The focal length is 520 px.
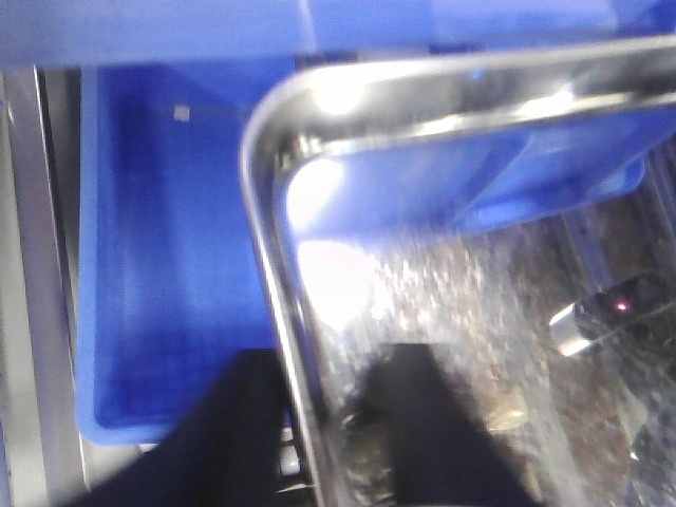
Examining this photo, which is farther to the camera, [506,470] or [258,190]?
[258,190]

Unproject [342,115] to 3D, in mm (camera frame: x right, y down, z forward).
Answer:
(4, -26, 120)

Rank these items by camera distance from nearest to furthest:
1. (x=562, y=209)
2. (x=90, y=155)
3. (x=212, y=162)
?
(x=562, y=209), (x=90, y=155), (x=212, y=162)

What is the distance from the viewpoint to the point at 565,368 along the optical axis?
17.0 cm

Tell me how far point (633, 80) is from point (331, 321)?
103mm

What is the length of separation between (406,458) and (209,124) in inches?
26.70

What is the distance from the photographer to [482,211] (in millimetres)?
172

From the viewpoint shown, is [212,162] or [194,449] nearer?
[194,449]

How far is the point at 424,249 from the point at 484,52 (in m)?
0.062

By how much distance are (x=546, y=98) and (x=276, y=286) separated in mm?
84

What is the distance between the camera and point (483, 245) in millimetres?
172

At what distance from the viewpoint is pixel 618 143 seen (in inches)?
6.64

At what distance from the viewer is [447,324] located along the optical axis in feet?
0.526

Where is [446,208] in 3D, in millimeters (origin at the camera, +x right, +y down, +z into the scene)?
(38, -7, 166)

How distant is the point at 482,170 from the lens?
0.499 ft

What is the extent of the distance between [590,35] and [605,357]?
4.06 inches

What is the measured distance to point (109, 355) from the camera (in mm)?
468

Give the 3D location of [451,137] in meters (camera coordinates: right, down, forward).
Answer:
(0.032, -0.024, 0.135)

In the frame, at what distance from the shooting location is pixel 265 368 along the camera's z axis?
0.107 m

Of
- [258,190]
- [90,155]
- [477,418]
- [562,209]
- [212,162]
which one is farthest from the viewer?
[212,162]

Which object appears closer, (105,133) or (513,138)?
(513,138)

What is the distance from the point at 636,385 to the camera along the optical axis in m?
0.182

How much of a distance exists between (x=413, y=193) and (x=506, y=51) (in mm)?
45
